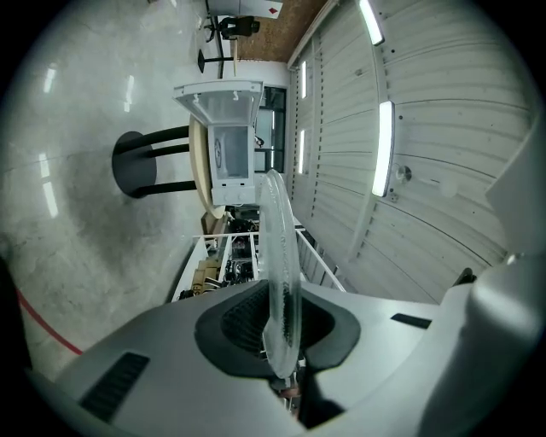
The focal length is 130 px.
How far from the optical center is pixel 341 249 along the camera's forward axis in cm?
277.1

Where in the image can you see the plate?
(280, 247)

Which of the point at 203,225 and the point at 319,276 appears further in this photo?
the point at 203,225

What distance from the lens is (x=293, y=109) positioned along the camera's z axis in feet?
13.99

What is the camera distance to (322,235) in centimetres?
358.9

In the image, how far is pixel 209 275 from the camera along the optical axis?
1.57 m

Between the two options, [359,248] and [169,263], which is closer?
[169,263]

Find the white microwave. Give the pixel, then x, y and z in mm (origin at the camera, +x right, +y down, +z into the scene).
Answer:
(228,146), at (-257, -407, 653)

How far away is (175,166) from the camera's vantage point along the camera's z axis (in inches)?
60.31

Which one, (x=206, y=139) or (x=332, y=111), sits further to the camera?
(x=332, y=111)

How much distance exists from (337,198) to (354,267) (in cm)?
157.9

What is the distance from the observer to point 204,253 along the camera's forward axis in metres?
2.10

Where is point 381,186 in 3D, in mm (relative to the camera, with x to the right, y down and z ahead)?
(1410, -414, 1372)

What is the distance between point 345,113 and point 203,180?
3.16 m

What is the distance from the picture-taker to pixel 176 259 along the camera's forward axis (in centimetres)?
146.8

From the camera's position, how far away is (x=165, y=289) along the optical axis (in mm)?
1119

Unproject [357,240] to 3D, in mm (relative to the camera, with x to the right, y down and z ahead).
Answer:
(1553, 410, 2122)

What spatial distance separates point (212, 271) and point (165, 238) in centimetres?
76.1

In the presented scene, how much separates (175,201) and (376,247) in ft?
10.75
